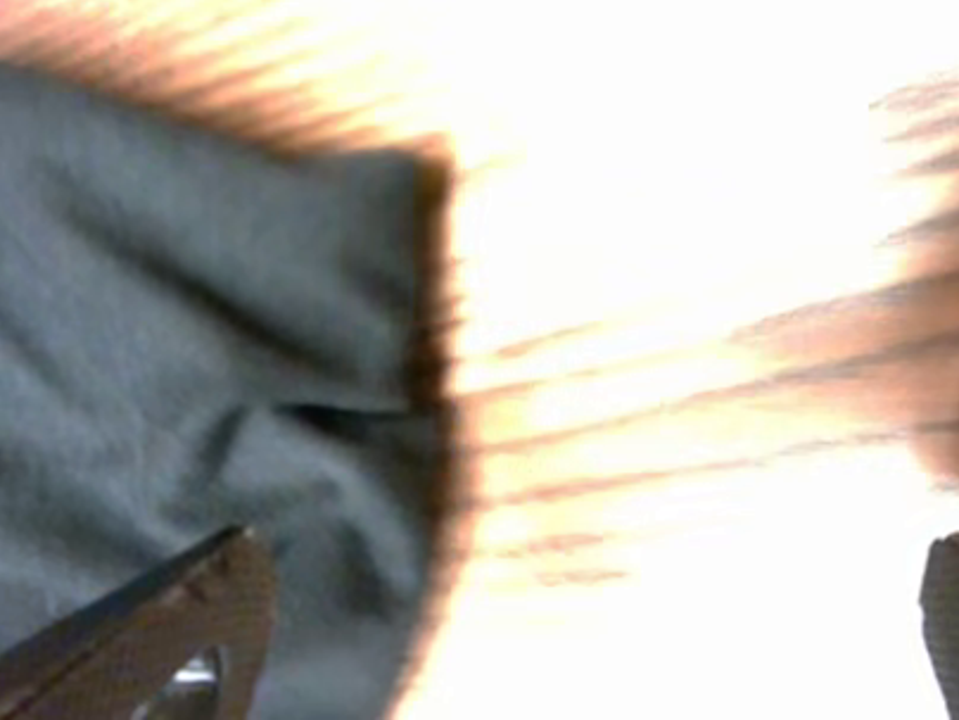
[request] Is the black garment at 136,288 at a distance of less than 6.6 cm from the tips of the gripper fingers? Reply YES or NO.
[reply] NO
